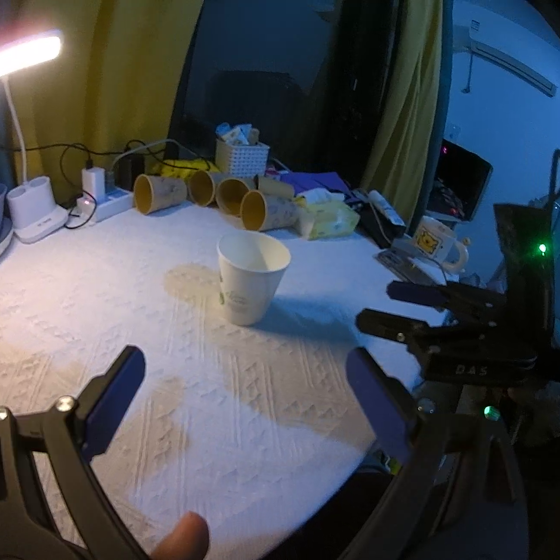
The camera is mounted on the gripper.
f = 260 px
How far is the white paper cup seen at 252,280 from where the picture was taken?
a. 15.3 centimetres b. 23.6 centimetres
b. 23.6 centimetres
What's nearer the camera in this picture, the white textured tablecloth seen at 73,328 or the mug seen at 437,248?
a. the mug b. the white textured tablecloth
b. the white textured tablecloth
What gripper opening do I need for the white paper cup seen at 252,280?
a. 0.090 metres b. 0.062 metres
b. 0.062 metres
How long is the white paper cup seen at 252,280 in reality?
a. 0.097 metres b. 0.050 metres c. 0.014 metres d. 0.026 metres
a. 0.097 metres
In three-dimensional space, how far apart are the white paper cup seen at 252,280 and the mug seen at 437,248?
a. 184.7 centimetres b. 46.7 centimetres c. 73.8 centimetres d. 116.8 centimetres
b. 46.7 centimetres
